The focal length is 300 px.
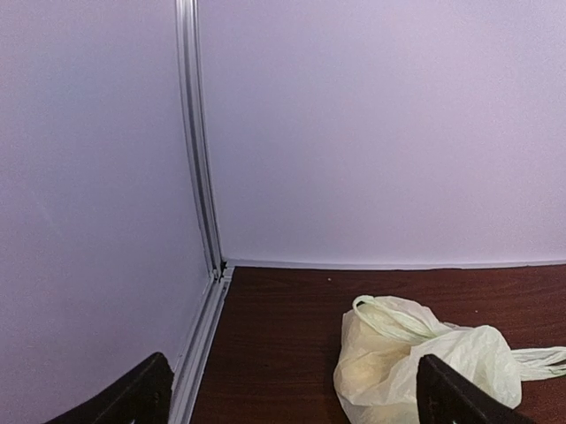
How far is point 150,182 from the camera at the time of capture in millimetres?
374

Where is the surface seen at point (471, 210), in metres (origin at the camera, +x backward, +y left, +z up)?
(-0.567, -0.394, 0.023)

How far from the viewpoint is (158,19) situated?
1.095ft

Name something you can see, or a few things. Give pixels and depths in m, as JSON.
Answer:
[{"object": "yellowish bulge", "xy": [367, 375], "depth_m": 0.330}, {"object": "bag", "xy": [398, 361], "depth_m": 0.297}]

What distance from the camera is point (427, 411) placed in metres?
0.08

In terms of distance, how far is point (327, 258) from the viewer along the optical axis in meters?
0.65

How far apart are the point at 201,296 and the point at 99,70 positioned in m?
0.45

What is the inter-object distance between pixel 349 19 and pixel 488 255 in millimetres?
608

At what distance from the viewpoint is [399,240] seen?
2.014 ft

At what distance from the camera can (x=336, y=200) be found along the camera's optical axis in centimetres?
58.0

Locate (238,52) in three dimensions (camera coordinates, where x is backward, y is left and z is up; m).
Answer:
(-0.457, 0.091, 0.294)

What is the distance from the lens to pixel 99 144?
252mm

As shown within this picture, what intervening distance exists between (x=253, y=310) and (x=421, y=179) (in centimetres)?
40.7

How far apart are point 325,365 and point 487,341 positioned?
241mm

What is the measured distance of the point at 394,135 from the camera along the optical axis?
51.0cm

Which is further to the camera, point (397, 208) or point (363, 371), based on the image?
point (397, 208)

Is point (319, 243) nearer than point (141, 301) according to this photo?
No
